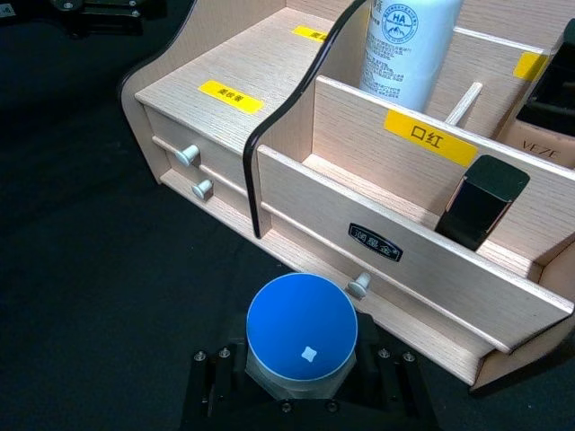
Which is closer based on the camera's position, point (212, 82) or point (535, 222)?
point (535, 222)

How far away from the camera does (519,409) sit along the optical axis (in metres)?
0.192

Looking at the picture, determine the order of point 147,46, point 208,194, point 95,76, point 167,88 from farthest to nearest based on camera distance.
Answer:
1. point 147,46
2. point 95,76
3. point 208,194
4. point 167,88

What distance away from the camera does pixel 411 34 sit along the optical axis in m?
0.173

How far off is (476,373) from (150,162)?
0.267 metres

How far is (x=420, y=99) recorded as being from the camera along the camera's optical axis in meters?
0.206

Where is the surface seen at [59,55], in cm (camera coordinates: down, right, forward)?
(-20.4, -28.6, 44.4)

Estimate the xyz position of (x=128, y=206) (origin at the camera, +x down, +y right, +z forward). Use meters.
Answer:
(-0.008, -0.128, 0.288)

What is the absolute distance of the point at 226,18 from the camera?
0.274 metres

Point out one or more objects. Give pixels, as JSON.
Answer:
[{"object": "watermelon frost", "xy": [302, 325]}]

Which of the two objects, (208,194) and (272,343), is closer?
(272,343)

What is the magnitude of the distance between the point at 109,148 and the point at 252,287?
0.674 feet

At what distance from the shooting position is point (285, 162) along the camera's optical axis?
0.616 ft

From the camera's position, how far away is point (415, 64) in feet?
0.606

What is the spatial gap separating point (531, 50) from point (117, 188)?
0.304 meters

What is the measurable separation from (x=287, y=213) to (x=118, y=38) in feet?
1.353

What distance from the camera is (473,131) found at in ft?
0.759

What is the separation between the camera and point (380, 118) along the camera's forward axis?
0.653ft
